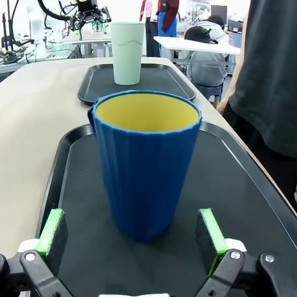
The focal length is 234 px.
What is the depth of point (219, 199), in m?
0.26
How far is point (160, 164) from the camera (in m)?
0.15
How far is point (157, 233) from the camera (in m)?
0.21
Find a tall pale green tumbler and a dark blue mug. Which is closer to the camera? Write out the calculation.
Tall pale green tumbler: pixel (127, 51), depth ≈ 53.4 cm
Dark blue mug: pixel (145, 161), depth ≈ 15.2 cm
Comparison: 15.2 < 53.4
Answer: dark blue mug
